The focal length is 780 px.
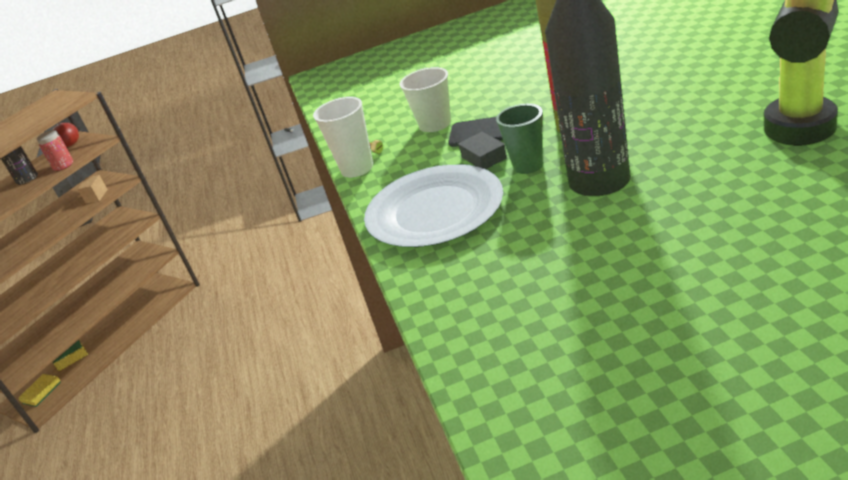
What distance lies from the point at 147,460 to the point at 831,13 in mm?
1894

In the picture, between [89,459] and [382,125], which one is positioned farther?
[89,459]

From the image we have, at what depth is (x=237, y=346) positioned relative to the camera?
2402 mm

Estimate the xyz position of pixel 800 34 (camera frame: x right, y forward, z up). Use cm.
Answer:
(47.5, 98.4, 25.9)

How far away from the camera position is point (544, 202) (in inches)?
43.46

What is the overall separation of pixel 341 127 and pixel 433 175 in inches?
6.49

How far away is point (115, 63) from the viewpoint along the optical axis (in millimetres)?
5093

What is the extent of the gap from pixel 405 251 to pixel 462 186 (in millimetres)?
159

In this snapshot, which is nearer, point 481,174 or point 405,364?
point 481,174

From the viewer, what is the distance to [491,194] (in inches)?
44.52

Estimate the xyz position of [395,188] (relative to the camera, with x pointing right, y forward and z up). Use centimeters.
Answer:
(-4.4, 120.9, 8.0)

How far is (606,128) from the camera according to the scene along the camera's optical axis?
1.025m

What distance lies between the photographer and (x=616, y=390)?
799mm

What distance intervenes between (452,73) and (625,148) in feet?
1.850

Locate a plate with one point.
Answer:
(433,205)

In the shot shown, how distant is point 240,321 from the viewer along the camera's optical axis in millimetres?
2502

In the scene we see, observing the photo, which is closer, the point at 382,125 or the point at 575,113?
the point at 575,113

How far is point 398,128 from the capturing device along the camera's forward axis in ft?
4.600
